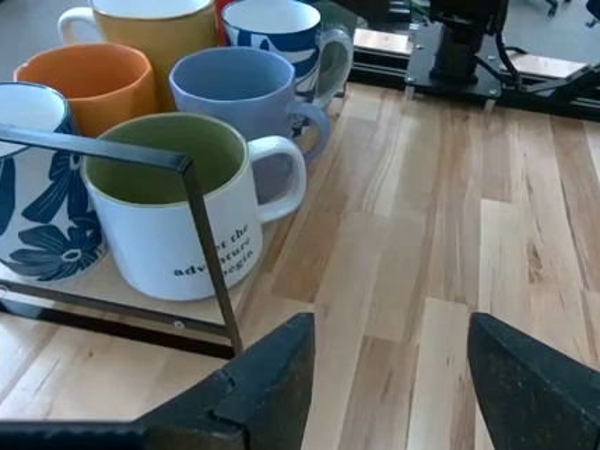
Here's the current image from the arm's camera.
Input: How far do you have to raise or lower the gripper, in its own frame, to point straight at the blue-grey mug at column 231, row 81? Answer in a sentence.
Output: The TCP, moving up or down in the tool frame to center on the blue-grey mug at column 231, row 81, needs to go 0.063 m up.
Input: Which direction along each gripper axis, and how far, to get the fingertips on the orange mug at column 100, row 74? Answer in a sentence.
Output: The TCP reaches the orange mug at column 100, row 74 after a tool-frame translation of 0.208 m left, 0.069 m up and 0.273 m forward.
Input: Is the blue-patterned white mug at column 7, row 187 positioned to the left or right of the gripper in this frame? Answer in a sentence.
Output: From the hand's current position, the blue-patterned white mug at column 7, row 187 is to the left.
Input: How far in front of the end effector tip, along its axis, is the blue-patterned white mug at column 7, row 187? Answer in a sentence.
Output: The approach-axis offset between the TCP and the blue-patterned white mug at column 7, row 187 is 0.141 m.
